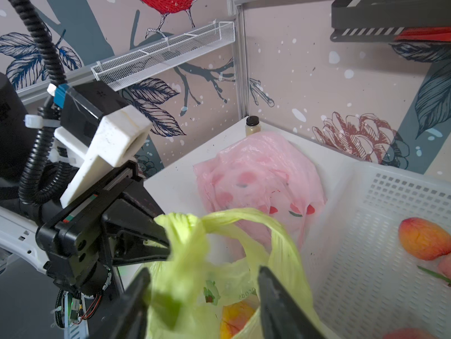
Operator: How far is the white basket seen at (375, 295) laterally from where the fingertips are?
Robot: Right 30.7 centimetres
Operator: fingertips to the white basket seen at (375, 295), forward component along the gripper's axis only?
Robot: 14.8 centimetres
Operator: The white basket seen at (375, 295): does the gripper go up or down in its camera picture to point straight at it?
Robot: Down
